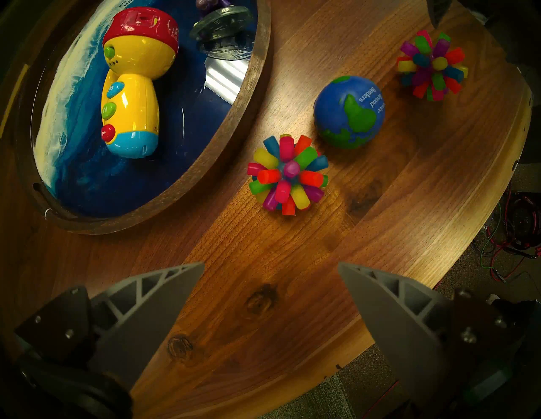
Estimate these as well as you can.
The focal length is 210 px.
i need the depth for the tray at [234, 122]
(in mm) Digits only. 180
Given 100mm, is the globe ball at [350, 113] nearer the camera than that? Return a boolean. false
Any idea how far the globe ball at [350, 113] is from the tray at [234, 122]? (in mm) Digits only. 99
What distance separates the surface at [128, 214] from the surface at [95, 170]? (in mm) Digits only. 98
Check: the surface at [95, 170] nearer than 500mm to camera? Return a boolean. true
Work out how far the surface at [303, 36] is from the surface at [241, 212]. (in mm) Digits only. 214
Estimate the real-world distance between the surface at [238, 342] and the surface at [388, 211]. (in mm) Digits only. 243
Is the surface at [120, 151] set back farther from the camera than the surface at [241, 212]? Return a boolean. false
